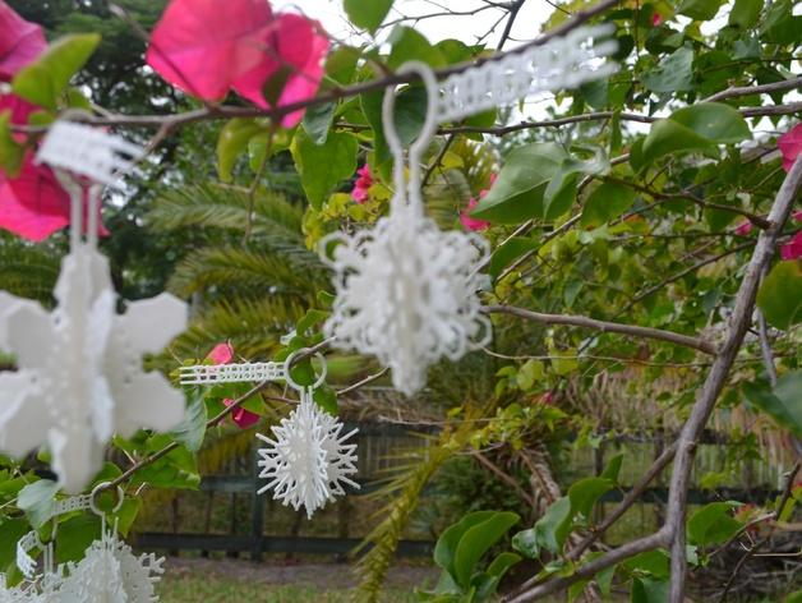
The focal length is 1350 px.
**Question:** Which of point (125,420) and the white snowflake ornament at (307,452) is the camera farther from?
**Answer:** white snowflake ornament at (307,452)

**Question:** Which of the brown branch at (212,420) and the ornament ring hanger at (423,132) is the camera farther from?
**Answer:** brown branch

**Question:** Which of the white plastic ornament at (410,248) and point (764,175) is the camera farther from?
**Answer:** point (764,175)

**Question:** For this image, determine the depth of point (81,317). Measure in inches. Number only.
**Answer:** 14.5

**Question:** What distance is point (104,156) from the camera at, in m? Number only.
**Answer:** 0.360

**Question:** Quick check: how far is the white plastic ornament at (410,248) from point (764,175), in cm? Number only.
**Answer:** 43.2

